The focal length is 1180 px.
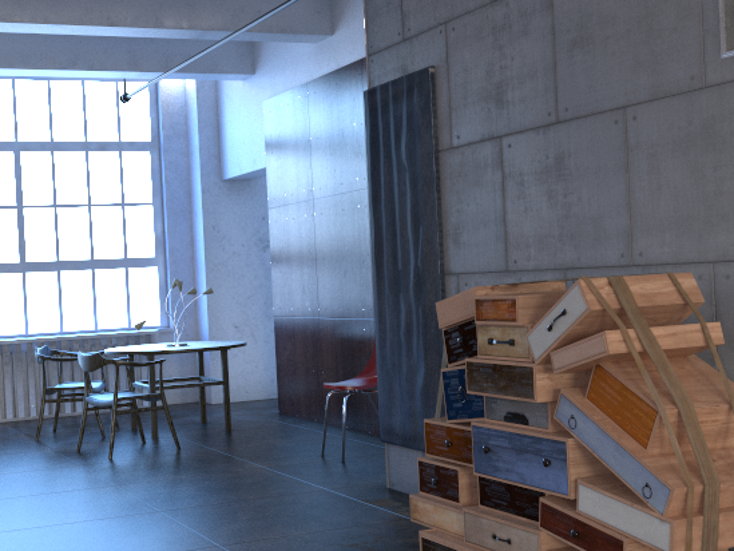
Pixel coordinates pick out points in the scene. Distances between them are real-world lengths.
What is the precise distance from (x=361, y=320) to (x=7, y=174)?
193 inches

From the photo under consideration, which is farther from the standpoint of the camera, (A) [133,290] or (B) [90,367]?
(A) [133,290]

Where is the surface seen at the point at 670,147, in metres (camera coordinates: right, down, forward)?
(1.26, -0.53, 4.99)

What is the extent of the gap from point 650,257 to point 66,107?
9273 mm

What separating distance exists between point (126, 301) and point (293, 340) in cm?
270

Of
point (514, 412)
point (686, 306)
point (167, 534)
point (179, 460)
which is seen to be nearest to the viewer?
point (686, 306)

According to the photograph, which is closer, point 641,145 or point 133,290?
point 641,145

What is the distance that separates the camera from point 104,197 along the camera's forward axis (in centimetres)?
1319

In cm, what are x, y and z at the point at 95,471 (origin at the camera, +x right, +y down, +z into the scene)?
(-201, 145, 868)

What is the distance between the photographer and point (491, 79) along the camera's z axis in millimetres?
6200

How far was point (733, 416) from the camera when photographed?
4.25m

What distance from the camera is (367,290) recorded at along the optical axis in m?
9.96

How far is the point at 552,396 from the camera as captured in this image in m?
4.59

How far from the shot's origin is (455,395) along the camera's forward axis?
532cm

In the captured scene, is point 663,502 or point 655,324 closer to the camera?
point 663,502

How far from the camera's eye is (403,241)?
23.2 ft

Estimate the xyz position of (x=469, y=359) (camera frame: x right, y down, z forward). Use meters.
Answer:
(0.43, 0.35, 5.00)

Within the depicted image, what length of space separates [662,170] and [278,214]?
6963mm

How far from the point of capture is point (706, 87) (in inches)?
189

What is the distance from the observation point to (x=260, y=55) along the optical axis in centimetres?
1201

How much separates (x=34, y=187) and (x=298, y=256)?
3.48 m

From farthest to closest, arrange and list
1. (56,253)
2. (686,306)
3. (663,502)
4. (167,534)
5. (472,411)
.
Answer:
(56,253), (167,534), (472,411), (686,306), (663,502)

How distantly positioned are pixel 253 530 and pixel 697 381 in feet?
9.50
